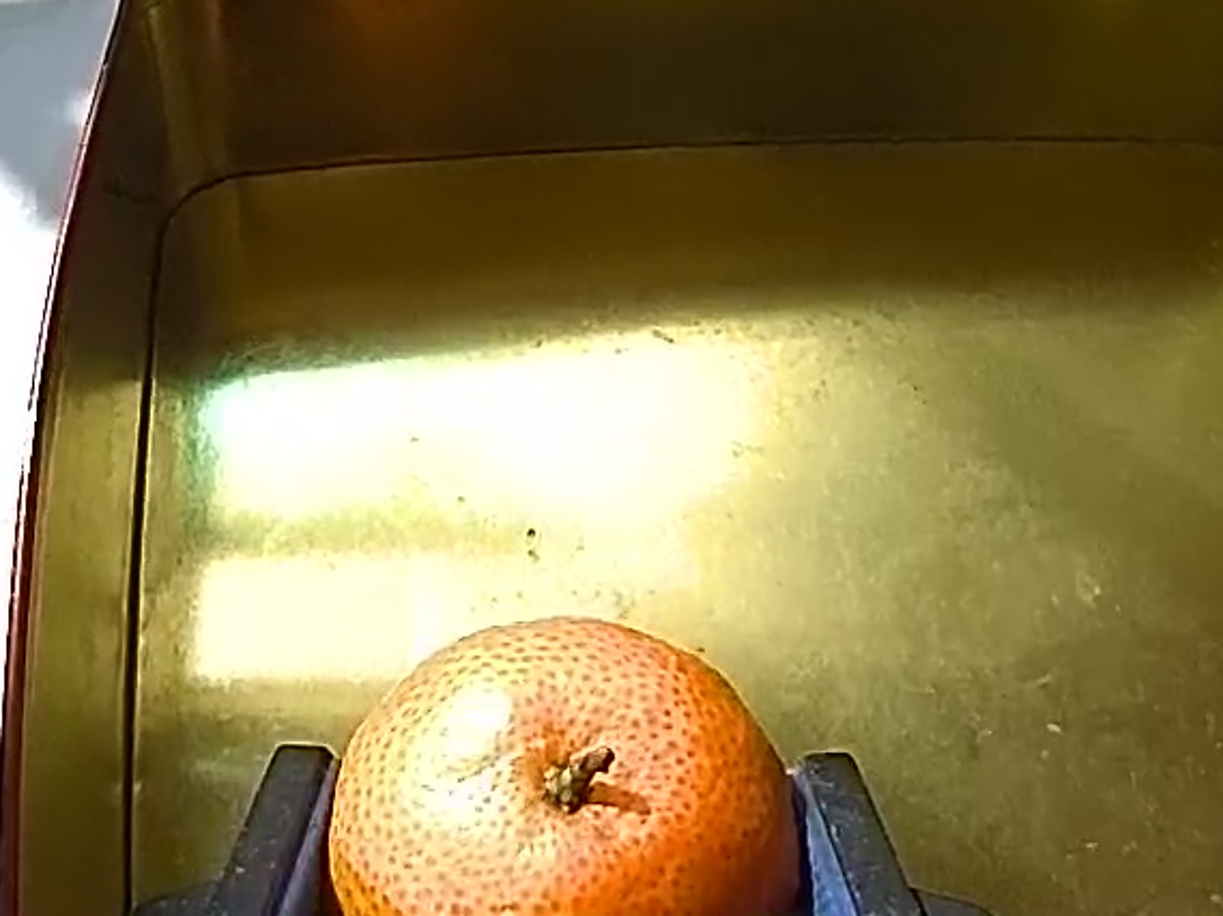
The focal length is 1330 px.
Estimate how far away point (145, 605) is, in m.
0.17
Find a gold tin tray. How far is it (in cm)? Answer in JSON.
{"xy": [1058, 349], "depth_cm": 20.8}
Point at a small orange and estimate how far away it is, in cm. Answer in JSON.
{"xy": [568, 863], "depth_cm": 9.5}
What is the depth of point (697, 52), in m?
0.21
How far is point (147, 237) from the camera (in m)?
0.19
